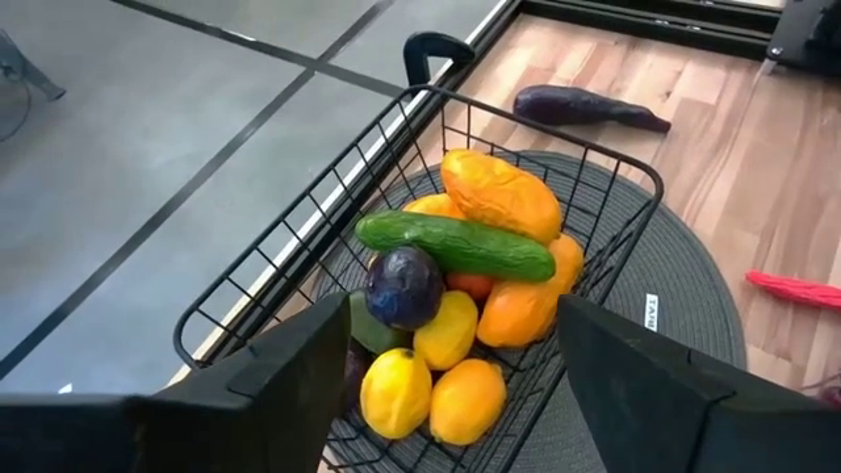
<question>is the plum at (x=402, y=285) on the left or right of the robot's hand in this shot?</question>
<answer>left</answer>
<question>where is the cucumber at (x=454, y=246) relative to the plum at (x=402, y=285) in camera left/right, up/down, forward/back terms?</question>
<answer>right 3.8 cm / up 2.8 cm / forward 2.7 cm</answer>
